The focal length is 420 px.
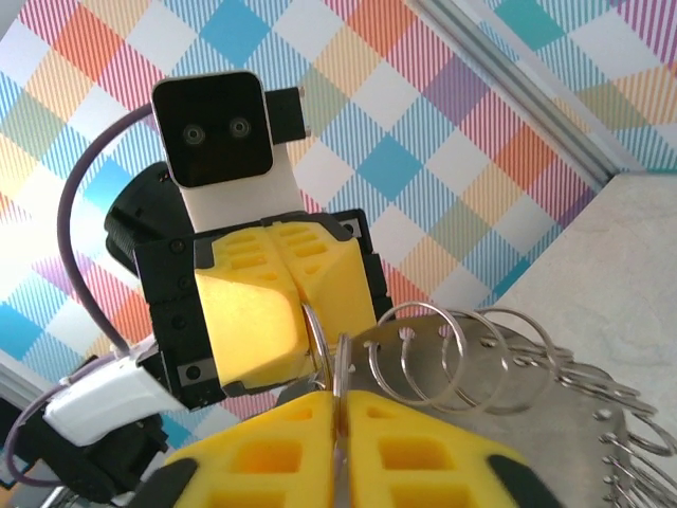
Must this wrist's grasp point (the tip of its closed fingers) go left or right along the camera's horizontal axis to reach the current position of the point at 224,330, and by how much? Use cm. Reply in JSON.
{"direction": "left", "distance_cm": 3.1}

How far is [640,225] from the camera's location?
0.57m

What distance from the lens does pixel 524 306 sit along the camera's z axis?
2.179ft

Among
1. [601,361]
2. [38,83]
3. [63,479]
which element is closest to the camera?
[63,479]

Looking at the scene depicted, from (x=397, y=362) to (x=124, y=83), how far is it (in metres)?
0.77

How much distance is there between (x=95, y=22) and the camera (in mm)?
686

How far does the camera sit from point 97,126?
0.72 metres

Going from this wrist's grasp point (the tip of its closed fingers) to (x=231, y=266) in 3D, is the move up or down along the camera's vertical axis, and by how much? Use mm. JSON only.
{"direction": "up", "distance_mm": 32}

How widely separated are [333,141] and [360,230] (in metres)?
0.57

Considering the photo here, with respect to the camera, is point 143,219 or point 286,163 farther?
point 143,219

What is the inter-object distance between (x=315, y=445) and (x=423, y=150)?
0.73 m

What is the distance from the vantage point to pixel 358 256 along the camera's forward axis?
124 mm

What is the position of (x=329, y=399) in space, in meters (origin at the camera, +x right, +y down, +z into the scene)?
(-0.001, 0.029, 0.084)

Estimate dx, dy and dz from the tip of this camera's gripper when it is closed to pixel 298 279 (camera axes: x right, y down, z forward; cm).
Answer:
(-1.0, -2.9, 1.4)

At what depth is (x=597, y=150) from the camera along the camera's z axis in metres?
0.72

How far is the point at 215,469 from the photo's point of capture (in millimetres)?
61

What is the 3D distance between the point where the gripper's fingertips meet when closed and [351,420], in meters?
0.02

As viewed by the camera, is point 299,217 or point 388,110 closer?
point 299,217

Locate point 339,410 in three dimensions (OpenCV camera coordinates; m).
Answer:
(0.001, 0.032, 0.085)

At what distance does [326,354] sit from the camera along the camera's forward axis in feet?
0.33

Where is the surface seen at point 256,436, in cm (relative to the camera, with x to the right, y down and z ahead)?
(-1.3, 3.1, 7.1)

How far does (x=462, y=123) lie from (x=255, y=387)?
71.8 centimetres

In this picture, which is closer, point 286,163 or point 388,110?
point 286,163

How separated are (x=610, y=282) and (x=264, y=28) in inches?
25.83

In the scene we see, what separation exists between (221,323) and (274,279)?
0.02 metres

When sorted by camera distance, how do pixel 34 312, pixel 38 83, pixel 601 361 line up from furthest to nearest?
pixel 34 312, pixel 38 83, pixel 601 361

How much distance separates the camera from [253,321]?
0.351 ft
